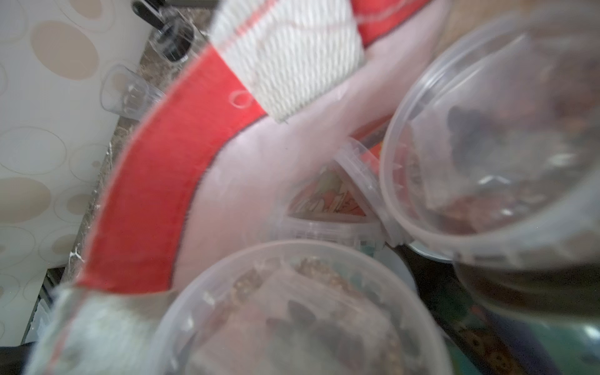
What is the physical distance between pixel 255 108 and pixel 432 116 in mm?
66

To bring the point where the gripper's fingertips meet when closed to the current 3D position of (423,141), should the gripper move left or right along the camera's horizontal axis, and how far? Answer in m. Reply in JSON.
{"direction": "right", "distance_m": 0.046}

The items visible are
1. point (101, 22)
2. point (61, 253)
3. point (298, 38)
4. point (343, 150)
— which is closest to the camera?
point (298, 38)

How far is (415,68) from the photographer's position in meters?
0.08

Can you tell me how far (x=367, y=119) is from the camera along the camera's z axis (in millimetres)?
105

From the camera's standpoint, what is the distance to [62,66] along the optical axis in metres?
0.47

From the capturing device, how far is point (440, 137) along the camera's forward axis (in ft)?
0.24

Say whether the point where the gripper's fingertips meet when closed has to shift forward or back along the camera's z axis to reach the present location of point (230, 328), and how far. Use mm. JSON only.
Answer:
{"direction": "back", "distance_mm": 31}

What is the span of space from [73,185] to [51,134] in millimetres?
128

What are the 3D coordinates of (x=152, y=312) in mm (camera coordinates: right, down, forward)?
(-55, 44, 79)

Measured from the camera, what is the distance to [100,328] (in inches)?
2.78

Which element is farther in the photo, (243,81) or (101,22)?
(101,22)

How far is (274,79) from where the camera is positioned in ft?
0.23

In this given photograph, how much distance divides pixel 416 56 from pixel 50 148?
755 mm

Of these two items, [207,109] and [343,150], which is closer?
[207,109]

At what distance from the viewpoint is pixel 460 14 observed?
0.221 ft

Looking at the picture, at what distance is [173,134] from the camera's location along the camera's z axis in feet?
0.24

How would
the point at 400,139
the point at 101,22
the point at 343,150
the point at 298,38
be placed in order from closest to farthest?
the point at 298,38, the point at 400,139, the point at 343,150, the point at 101,22

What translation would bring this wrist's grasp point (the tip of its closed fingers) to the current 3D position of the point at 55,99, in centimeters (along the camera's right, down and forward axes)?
(-55.4, -23.3, 38.0)

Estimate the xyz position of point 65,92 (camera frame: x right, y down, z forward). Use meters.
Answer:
(-0.540, -0.203, 0.484)

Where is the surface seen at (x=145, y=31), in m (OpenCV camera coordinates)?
(-0.419, -0.394, 0.573)

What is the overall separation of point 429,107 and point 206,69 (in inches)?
3.09

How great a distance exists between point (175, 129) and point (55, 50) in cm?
66.7

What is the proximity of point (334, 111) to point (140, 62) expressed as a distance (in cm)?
64.7

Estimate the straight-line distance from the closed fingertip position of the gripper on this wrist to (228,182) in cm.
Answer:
6.2

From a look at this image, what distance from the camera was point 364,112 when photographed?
0.10 m
